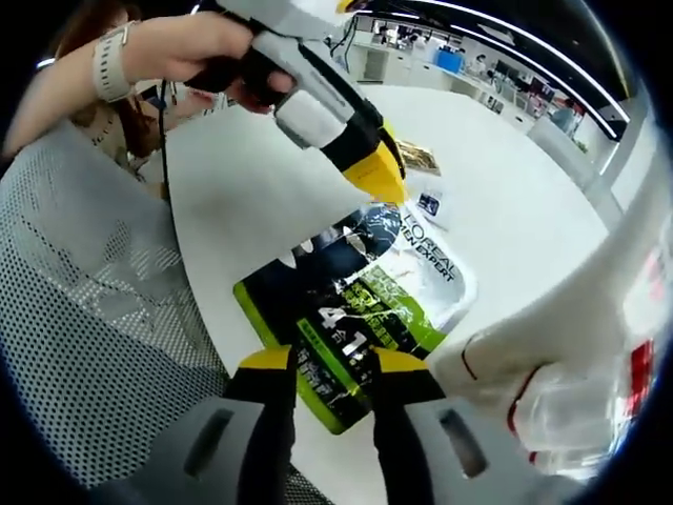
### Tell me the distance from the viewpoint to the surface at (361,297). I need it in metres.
0.140 metres.

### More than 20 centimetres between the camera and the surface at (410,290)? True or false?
False.

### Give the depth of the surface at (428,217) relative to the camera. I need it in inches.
7.6 inches.

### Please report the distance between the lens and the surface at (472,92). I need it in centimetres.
207.5 centimetres.

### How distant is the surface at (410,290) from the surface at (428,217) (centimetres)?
8.3 centimetres.

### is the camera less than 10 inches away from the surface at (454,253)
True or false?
True.

